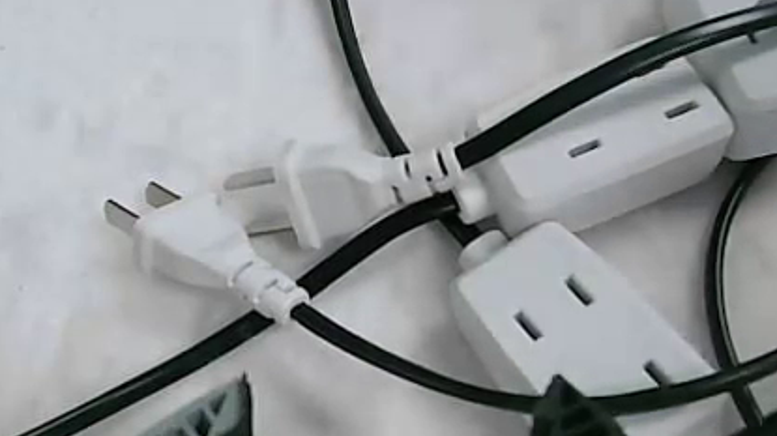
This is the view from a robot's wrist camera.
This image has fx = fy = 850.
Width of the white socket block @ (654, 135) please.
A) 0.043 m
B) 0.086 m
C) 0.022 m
C)
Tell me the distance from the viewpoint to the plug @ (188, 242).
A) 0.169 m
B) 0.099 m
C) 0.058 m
A)
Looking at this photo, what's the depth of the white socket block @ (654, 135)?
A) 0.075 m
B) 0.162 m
B)
